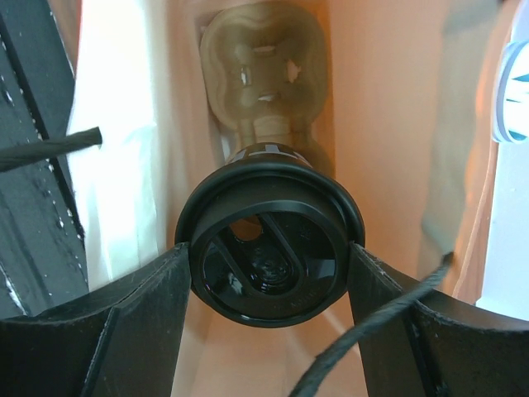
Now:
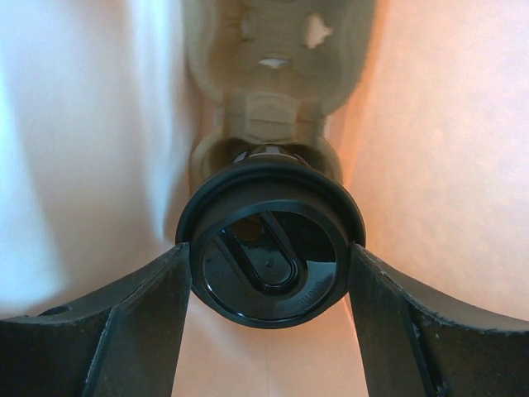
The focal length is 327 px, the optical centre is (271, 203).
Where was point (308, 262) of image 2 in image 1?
moved
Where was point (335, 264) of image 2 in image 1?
moved
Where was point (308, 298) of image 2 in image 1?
moved
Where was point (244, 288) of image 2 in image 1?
moved
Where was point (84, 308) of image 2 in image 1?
on the gripper
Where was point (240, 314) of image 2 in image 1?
moved
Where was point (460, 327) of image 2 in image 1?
on the gripper
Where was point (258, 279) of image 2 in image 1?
moved
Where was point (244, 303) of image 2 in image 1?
moved
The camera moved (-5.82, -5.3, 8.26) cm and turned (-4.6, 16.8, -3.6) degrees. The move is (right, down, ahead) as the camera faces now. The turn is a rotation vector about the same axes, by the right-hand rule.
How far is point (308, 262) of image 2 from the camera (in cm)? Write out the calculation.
Match in image 1: it moved, so can't triangulate
Estimated depth ≈ 13.9 cm
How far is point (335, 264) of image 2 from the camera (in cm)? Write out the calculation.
Match in image 1: it moved, so can't triangulate
Estimated depth ≈ 14.0 cm
